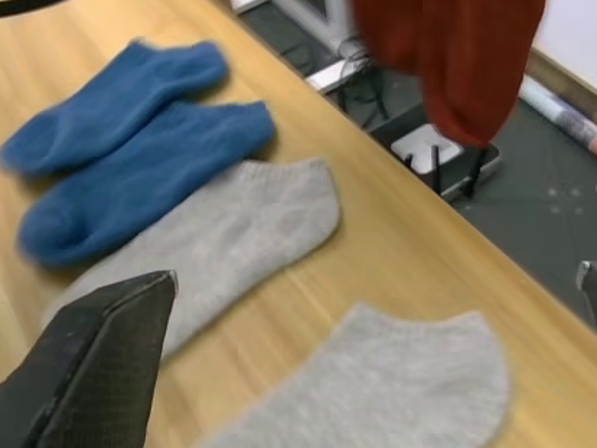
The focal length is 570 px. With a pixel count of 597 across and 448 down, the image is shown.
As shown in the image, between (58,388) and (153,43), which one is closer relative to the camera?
(58,388)

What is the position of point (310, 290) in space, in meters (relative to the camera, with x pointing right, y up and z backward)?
(0.008, -0.038, -0.327)

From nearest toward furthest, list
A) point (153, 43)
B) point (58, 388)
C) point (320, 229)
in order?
point (58, 388) < point (320, 229) < point (153, 43)

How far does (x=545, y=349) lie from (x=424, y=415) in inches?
2.89

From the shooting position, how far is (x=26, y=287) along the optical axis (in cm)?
36.1

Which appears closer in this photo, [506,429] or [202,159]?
[506,429]

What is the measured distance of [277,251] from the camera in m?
0.341

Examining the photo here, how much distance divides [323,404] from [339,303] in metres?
0.060

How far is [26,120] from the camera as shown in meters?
0.470

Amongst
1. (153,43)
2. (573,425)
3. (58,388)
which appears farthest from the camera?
(153,43)

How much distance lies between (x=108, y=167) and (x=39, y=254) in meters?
0.071

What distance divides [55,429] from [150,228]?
31.4 centimetres

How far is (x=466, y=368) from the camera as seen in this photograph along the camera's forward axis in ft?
0.924

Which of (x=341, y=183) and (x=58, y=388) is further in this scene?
(x=341, y=183)

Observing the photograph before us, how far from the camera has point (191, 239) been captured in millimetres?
354

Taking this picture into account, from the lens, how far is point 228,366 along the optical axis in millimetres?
305

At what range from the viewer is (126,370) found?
0.081 metres

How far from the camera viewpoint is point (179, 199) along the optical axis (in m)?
0.377

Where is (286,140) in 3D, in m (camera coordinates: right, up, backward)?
(-0.008, 0.060, -0.404)

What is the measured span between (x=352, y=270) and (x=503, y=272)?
0.285ft

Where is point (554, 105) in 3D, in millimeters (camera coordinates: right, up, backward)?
(561, 259, -1193)

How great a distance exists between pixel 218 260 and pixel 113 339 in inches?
10.43

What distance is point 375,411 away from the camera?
10.83 inches
